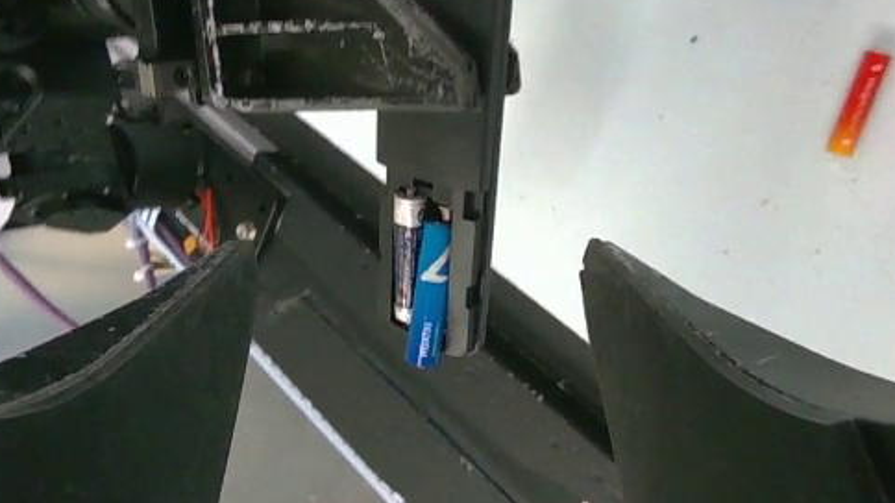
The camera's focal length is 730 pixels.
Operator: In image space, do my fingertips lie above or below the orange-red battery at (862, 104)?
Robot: below
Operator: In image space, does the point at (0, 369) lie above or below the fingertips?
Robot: below
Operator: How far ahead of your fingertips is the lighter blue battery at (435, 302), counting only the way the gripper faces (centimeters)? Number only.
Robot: 2
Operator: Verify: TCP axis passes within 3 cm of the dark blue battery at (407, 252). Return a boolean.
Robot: false
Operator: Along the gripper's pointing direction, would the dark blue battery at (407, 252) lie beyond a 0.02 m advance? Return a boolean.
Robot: true
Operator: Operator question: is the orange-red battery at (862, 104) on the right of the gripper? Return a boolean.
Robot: true
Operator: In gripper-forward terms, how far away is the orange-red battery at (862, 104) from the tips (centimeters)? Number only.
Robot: 12
